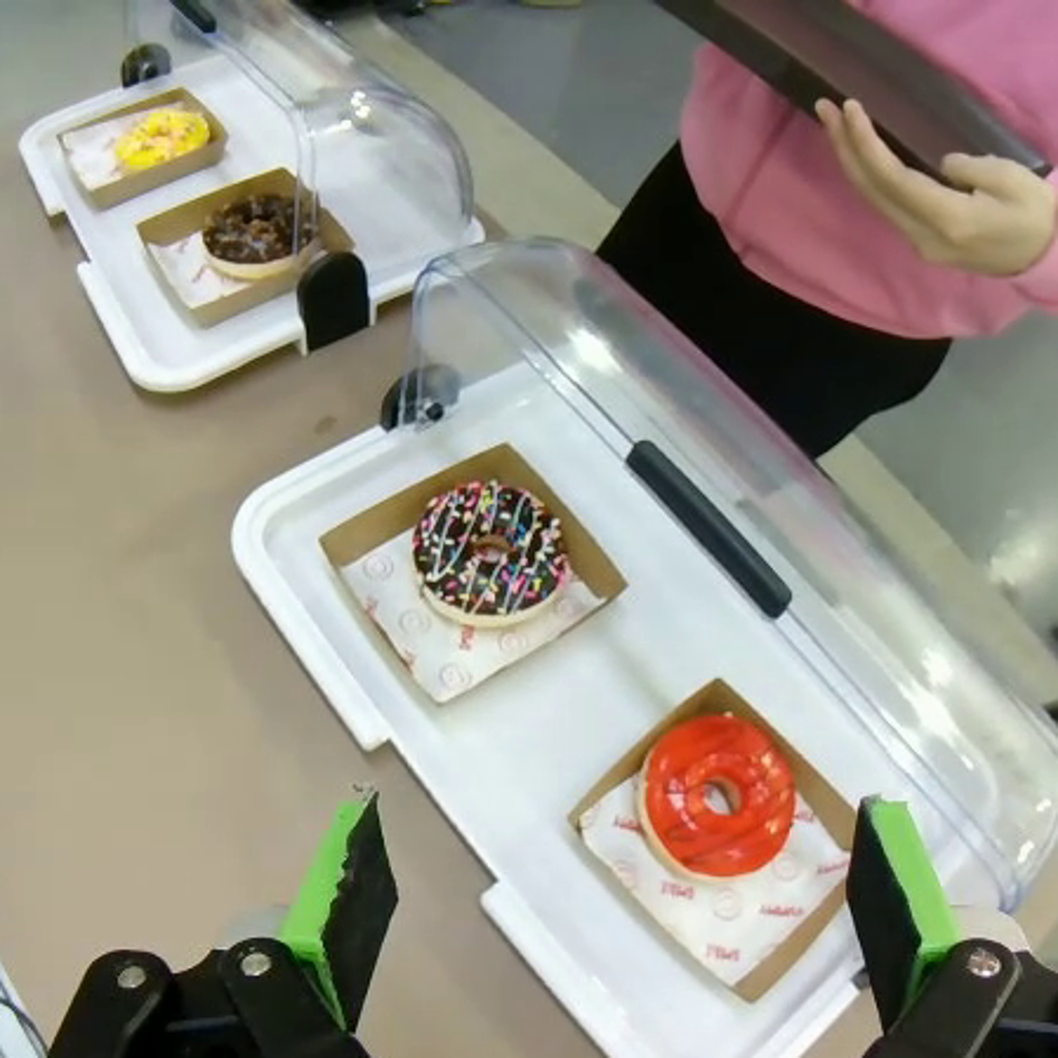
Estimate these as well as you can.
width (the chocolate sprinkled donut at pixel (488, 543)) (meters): 0.088
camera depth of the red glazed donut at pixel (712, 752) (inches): 18.4
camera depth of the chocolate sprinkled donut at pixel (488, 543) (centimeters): 51.2
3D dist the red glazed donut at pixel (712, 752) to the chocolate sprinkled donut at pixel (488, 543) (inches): 7.2
